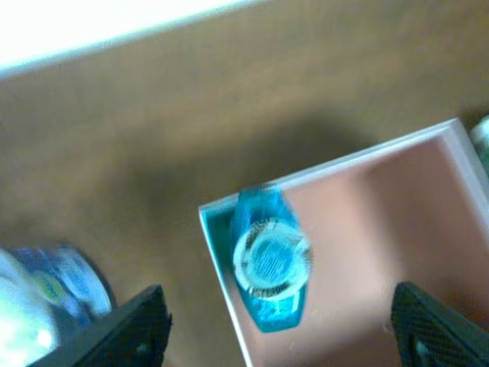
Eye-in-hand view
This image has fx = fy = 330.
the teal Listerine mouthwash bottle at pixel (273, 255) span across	0.031 meters
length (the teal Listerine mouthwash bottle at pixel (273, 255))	0.074 meters
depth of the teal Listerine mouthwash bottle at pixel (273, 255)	0.130 meters
